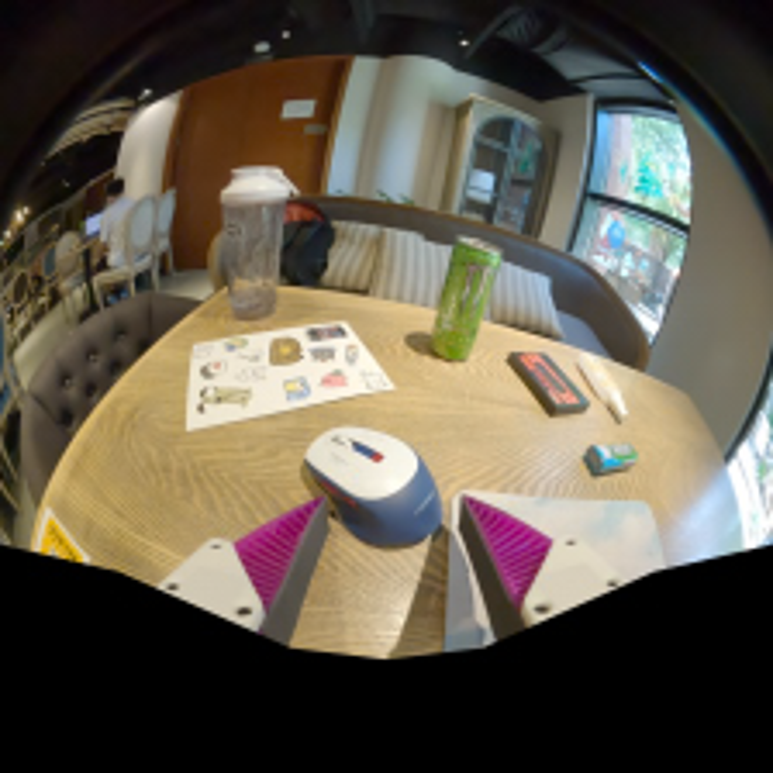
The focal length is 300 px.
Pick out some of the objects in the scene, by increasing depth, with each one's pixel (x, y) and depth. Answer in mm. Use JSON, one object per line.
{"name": "white and blue computer mouse", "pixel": [381, 488], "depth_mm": 186}
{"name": "clear plastic bottle", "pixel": [253, 198], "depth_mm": 284}
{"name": "green beverage can", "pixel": [474, 263], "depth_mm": 306}
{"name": "white sticker sheet", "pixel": [267, 374], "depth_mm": 310}
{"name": "black and red box", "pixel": [546, 381], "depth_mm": 359}
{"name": "striped cushion", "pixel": [408, 267], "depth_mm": 1059}
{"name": "striped cushion", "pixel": [522, 298], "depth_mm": 1072}
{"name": "black backpack", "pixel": [308, 232], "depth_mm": 1149}
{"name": "striped cushion", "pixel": [353, 253], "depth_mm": 1160}
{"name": "glass door cabinet", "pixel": [502, 157], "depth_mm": 1789}

